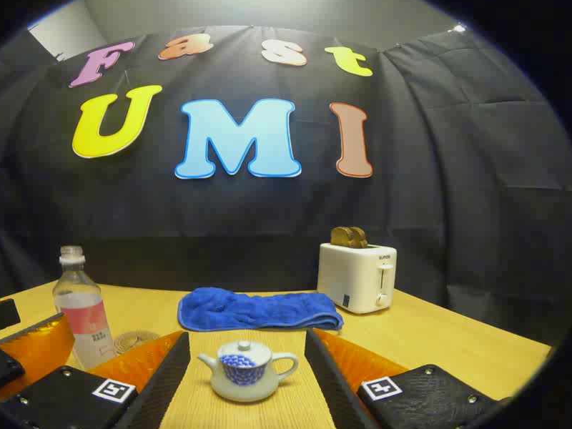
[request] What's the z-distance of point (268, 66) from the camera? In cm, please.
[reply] 78.9 centimeters.
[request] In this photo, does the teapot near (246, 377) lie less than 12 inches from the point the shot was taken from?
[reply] Yep.
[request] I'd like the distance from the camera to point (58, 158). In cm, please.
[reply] 44.4 centimeters.
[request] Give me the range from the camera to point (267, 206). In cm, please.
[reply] 67.3 centimeters.
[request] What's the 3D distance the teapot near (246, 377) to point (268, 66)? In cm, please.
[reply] 109.4 centimeters.
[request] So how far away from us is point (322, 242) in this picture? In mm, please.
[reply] 711 millimeters.
